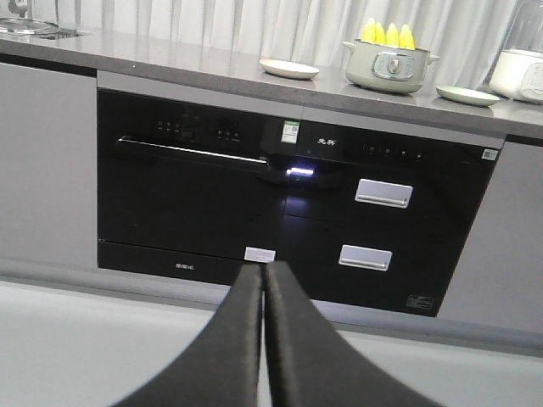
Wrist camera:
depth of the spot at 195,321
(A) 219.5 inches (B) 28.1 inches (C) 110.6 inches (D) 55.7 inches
D
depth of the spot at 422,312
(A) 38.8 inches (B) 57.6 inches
B
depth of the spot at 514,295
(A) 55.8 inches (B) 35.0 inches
A
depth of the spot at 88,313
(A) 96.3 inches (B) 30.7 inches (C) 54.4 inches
C
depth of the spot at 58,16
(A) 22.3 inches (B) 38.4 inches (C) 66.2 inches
C
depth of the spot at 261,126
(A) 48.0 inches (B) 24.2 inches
A
